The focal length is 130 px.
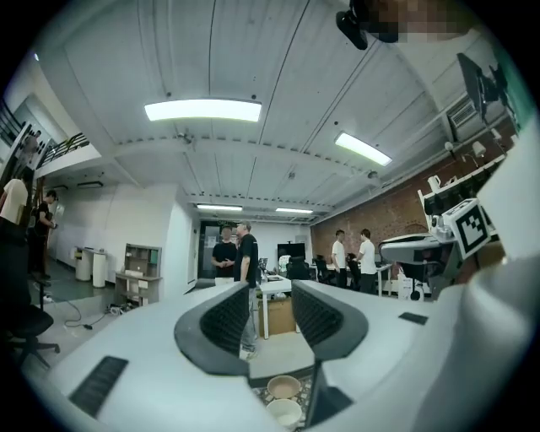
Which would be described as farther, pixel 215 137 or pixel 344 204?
pixel 344 204

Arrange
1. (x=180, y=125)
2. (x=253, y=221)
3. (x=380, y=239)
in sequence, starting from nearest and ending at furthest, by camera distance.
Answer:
1. (x=180, y=125)
2. (x=380, y=239)
3. (x=253, y=221)

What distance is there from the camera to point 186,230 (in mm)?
3426

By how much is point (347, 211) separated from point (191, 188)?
4.848m

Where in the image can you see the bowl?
(284,386)

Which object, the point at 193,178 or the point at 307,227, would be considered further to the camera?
the point at 307,227

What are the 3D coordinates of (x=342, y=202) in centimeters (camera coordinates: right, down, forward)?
(264.7, -55.6, 413.4)

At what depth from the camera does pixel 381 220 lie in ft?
8.829

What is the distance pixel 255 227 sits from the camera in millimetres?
5369

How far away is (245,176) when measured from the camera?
2824 mm

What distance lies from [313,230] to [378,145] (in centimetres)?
443.8

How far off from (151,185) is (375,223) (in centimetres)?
591.3

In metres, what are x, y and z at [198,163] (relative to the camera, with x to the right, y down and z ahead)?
(-1.388, -1.108, 2.252)

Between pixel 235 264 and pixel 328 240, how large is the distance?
4201mm

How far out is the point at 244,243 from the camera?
4.862 feet

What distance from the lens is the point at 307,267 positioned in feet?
9.171

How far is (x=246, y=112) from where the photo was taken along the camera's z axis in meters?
1.018

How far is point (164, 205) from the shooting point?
246.7 cm
